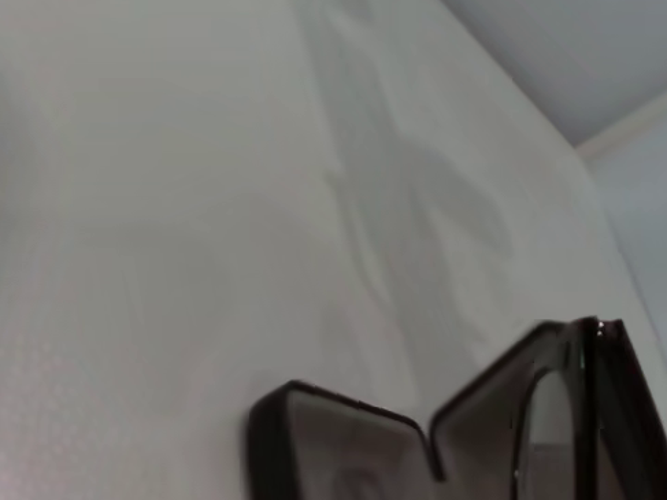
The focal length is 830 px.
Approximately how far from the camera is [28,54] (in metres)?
0.208

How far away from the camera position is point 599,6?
0.558 m

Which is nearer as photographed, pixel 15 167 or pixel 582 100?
pixel 15 167

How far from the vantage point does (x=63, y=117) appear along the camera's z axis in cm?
20.5

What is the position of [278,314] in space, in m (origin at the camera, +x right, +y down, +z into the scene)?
(-0.016, 0.018, 0.238)

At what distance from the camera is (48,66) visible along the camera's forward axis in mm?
211

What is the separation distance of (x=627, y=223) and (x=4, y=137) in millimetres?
473

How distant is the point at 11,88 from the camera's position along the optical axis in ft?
0.649

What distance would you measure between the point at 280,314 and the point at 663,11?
44.1cm

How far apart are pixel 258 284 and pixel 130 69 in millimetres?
71

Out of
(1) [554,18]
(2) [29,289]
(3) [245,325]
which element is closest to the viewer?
(2) [29,289]

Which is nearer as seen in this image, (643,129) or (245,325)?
(245,325)

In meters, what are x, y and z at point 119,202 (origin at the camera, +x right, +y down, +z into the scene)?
(-0.053, -0.012, 0.206)

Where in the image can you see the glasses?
(584, 452)

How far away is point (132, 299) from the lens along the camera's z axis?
7.78 inches

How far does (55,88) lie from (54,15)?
27 mm

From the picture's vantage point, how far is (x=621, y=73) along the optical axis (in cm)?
59.4

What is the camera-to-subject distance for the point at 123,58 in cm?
23.7
